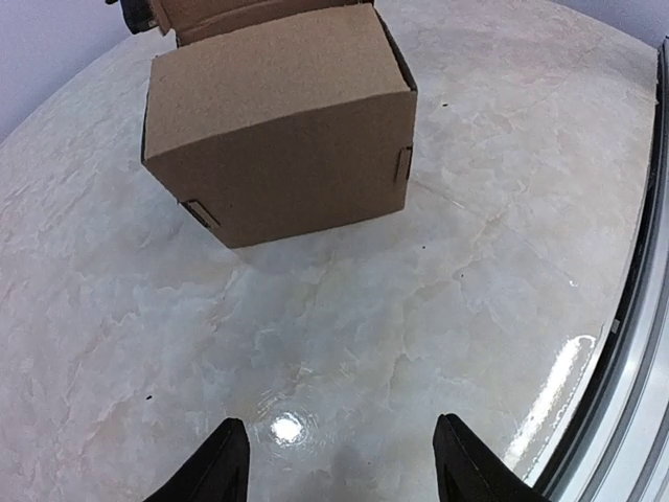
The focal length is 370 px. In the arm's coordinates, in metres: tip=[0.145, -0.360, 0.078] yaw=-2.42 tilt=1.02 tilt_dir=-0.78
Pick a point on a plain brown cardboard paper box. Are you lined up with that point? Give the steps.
Plain brown cardboard paper box: pixel (279, 124)
Going straight down, the gripper lands at: (358, 444)
Gap right in the picture ~ -0.019 m
Gap up in the picture ~ 0.104 m
Picture right, in the arm's axes = (cos(yaw), sin(yaw)) = (cos(-2.42), sin(-2.42)) = (-0.751, -0.661)
Picture up, in the arm's axes = (-sin(yaw), cos(yaw)) = (0.661, -0.751)
Move = gap right * picture right + gap up * picture up = -0.019 * (-0.751, -0.661) + 0.104 * (0.661, -0.751) = (0.083, -0.066) m
New position = tip + move = (0.145, -0.360) + (0.083, -0.066) = (0.228, -0.426) m
Length of the move = sqrt(0.083**2 + (-0.066)**2) = 0.106 m
Lined up (within 0.02 m)? 0.106 >= 0.02, so no
